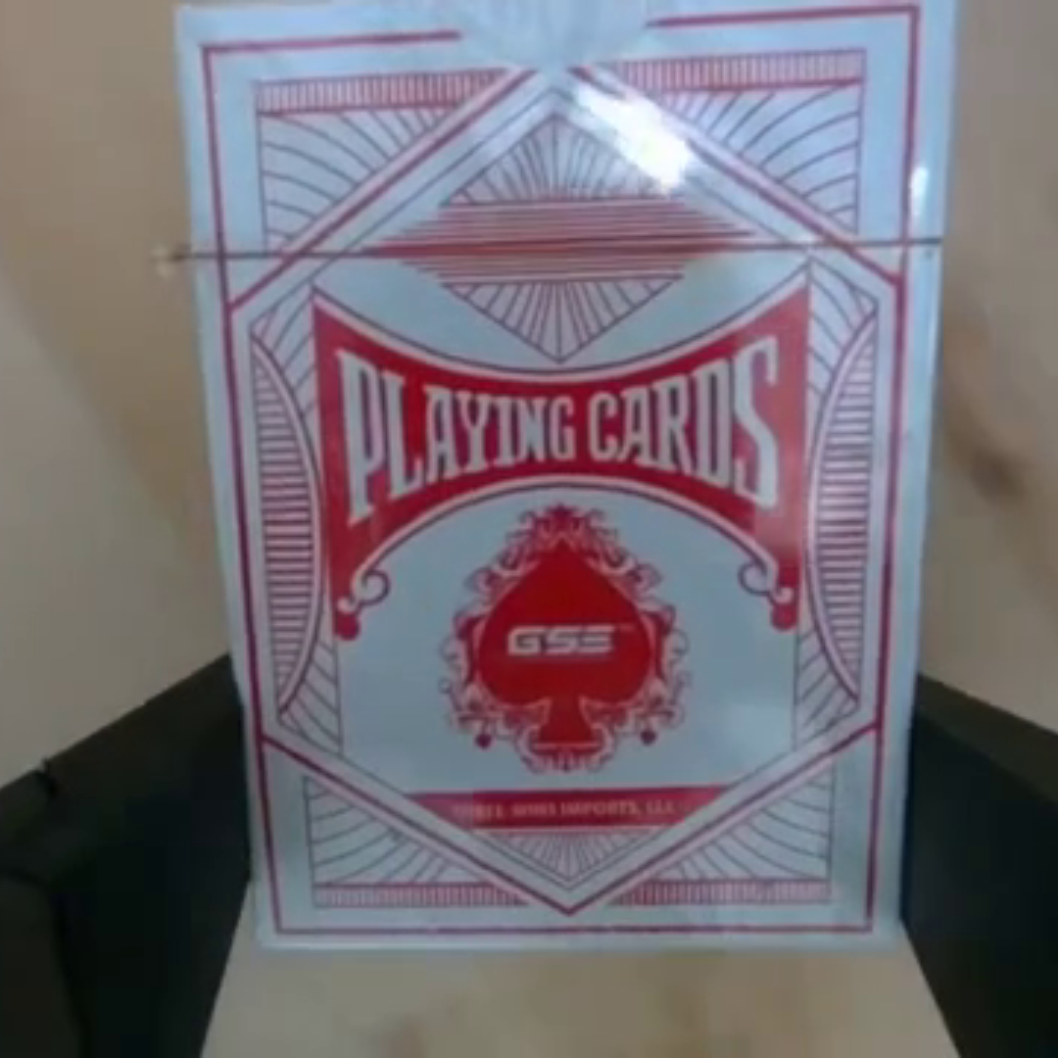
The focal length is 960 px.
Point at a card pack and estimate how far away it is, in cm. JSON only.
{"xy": [565, 486], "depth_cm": 8.7}
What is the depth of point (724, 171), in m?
0.081
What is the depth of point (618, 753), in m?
0.091
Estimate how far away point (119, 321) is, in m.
0.108
